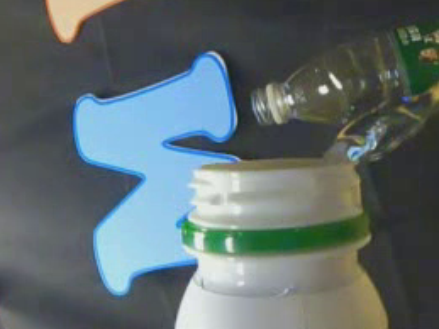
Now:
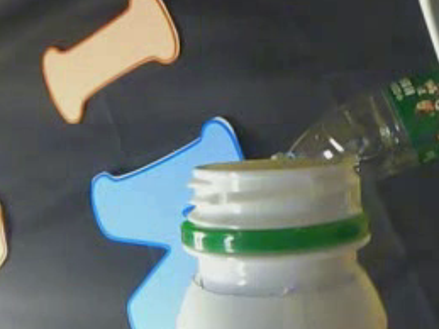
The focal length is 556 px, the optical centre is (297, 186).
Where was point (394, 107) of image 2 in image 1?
[398, 51]
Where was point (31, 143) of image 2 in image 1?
[21, 59]
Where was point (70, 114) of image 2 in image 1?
[64, 34]
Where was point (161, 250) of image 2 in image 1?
[135, 179]
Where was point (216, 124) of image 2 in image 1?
[209, 58]
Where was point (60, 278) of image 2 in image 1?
[30, 198]
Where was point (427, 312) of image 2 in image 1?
[392, 274]
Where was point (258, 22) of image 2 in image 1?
out of view
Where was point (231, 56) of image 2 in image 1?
out of view
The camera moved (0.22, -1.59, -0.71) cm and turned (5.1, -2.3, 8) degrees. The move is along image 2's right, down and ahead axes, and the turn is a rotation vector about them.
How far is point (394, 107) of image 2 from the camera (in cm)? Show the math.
Match in image 1: (398, 51)
Lens distortion: too large to triangulate
Depth ≈ 32.0 cm
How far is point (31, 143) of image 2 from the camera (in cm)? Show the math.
Match in image 1: (21, 59)
Lens distortion: too large to triangulate
Depth ≈ 91.3 cm
